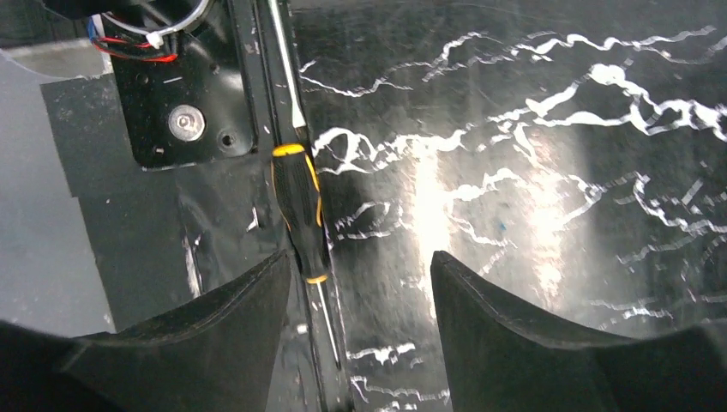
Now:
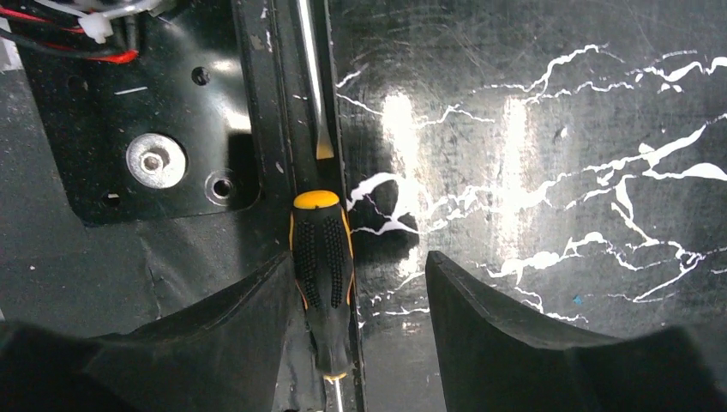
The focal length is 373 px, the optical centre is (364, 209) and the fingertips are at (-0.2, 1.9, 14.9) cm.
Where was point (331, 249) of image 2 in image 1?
[300, 184]
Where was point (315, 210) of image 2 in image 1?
[286, 156]
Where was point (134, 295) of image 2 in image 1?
[170, 222]
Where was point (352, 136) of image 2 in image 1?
[313, 104]
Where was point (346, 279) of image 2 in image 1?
[314, 206]
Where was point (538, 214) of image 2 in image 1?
[457, 155]
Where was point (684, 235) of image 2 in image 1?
[582, 171]
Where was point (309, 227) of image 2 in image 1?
[283, 168]
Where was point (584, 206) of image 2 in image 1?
[493, 149]
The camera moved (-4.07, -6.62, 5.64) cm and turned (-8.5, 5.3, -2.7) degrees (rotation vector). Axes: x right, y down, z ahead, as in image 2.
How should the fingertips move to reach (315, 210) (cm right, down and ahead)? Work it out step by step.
In image 1: (286, 156)
Lens distortion: small
Corrected for the turn = (286, 156) rotated by (8.5, -5.3, 2.7) degrees = (250, 91)
Shift in y = 91 - 210 = -119 px
Pixels from centre = 91 - 209 = -118 px
Depth = (focal length × move down - pixels from centre × move ahead) / shift = (373 × (-6.62) - (-118) × 5.64) / (-119) = (-2469.26 - (-665.52)) / (-119) = -1803.74 / (-119) = 15.2 cm
Right of the camera = (x - centre x) × depth / focal length = (315 - 364) × 15.2 / 373 = -2.0 cm
Down from the camera = (y - centre y) × depth / focal length = (210 - 209) × 15.2 / 373 = 0.0 cm
Offset = (right, down, depth) - fingertips = (-2.0, 0.0, 15.2) - (-0.2, 1.9, 14.9) = (-1.8, -1.9, 0.3) cm
Between the fingers? no
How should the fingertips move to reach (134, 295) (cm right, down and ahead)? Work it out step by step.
In image 1: (170, 222)
Lens distortion: small
Corrected for the turn = (170, 222) rotated by (8.5, -5.3, 2.7) degrees = (123, 155)
Shift in y = 155 - 295 = -140 px
Pixels from centre = 155 - 209 = -54 px
Depth = (focal length × move down - pixels from centre × move ahead) / shift = (373 × (-6.62) - (-54) × 5.64) / (-140) = (-2469.26 - (-304.56)) / (-140) = -2164.7 / (-140) = 15.5 cm
Right of the camera = (x - centre x) × depth / focal length = (134 - 364) × 15.5 / 373 = -9.6 cm
Down from the camera = (y - centre y) × depth / focal length = (295 - 209) × 15.5 / 373 = 3.6 cm
Offset = (right, down, depth) - fingertips = (-9.6, 3.6, 15.5) - (-0.2, 1.9, 14.9) = (-9.4, 1.7, 0.6) cm
Between the fingers? no
